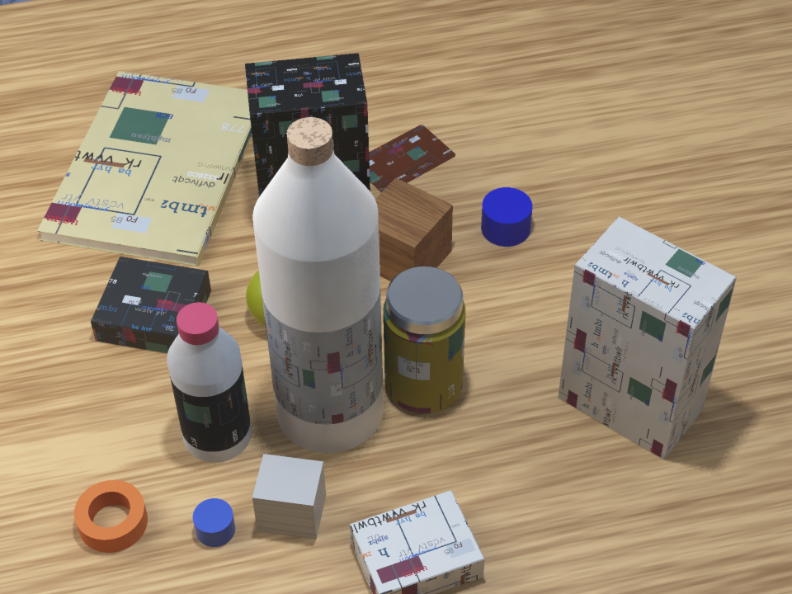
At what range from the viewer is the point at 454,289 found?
1.141 m

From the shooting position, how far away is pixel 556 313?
1.278 metres

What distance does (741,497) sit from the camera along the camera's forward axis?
1.157 meters

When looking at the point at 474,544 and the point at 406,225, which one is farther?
the point at 406,225

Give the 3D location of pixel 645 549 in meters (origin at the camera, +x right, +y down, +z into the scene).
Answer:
(0.190, 0.192, 1.128)

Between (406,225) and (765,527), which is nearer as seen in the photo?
(765,527)

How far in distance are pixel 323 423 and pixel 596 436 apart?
22.2 centimetres

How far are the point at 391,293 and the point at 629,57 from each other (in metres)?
0.488

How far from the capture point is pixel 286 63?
1.254 metres

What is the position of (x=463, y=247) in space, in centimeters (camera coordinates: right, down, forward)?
(6.0, -4.5, 132.9)

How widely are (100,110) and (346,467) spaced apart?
472 mm

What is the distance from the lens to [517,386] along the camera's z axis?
1.228 meters

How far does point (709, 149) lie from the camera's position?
140.6cm

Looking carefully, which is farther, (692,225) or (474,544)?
(692,225)

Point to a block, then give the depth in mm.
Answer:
(412,228), 1262 mm

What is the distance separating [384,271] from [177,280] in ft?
0.590

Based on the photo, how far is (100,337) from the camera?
125.6 centimetres

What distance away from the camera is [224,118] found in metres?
1.421

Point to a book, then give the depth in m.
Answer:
(153, 170), 1.376 m
